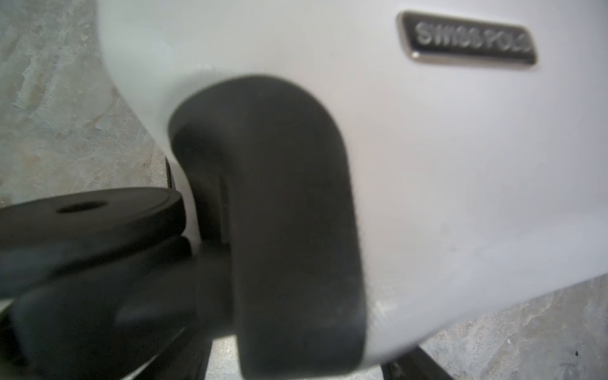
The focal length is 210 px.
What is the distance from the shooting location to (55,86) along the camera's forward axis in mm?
246

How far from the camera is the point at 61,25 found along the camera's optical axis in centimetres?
25.9

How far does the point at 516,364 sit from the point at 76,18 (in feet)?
2.415

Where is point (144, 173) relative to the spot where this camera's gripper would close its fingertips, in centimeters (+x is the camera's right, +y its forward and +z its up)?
(-17.5, 15.5, 8.1)

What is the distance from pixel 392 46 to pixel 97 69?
347 millimetres

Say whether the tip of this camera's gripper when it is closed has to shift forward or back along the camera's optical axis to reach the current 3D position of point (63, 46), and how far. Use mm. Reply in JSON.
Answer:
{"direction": "forward", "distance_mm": 161}

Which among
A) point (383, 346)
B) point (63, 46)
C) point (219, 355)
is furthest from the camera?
point (63, 46)

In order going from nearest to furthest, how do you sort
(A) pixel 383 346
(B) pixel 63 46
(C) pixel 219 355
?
(A) pixel 383 346 < (C) pixel 219 355 < (B) pixel 63 46

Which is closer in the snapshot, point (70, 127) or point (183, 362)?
point (183, 362)

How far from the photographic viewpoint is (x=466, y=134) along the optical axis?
0.065 m

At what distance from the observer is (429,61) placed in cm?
6.8

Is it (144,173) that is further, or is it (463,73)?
(144,173)

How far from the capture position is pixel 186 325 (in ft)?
0.204

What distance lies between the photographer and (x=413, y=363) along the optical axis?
0.065 meters

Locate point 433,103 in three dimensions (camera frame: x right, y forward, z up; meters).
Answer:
(0.043, 0.065, 0.028)

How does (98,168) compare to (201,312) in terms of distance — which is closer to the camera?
(201,312)

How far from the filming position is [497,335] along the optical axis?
0.310m

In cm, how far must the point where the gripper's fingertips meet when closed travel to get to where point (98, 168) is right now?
27.9

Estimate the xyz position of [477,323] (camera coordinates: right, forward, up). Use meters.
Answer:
(0.265, 0.306, -0.165)

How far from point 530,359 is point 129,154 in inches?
24.10

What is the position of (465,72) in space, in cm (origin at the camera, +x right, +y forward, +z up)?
(5.6, 7.0, 4.0)

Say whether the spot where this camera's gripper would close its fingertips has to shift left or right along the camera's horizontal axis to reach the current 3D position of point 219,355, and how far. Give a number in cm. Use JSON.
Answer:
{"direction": "left", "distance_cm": 8.1}

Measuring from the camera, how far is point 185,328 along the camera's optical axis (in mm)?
70

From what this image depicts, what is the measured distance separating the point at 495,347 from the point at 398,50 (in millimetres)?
427

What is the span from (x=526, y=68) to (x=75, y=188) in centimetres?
35.9

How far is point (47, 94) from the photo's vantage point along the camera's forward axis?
0.243 metres
